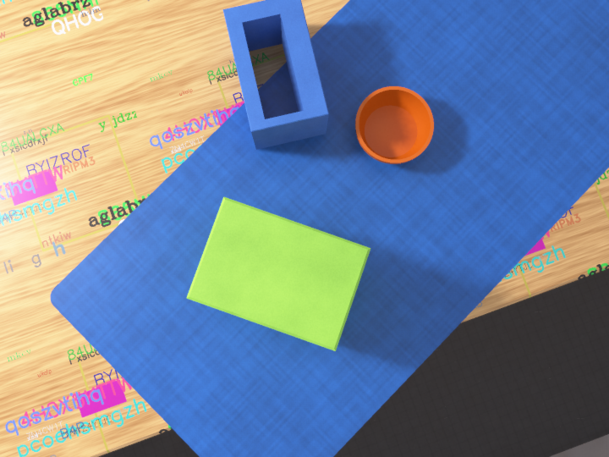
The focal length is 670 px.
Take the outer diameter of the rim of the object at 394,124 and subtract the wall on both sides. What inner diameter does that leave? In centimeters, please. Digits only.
4.8
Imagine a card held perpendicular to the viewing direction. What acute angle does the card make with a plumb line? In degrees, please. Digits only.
84
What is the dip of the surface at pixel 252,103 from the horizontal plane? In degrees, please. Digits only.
0
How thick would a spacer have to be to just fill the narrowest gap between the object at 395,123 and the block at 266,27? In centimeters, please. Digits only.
1.9
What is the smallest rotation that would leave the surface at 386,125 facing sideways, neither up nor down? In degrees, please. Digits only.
90
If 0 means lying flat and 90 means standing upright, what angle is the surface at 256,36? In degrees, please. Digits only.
90
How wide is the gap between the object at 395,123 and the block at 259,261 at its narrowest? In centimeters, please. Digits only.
6.3
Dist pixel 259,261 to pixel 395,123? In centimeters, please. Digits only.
15.4
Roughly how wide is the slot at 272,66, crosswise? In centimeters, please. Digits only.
2.5
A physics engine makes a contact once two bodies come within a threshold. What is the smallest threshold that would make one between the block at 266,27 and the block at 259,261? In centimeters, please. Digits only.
4.7
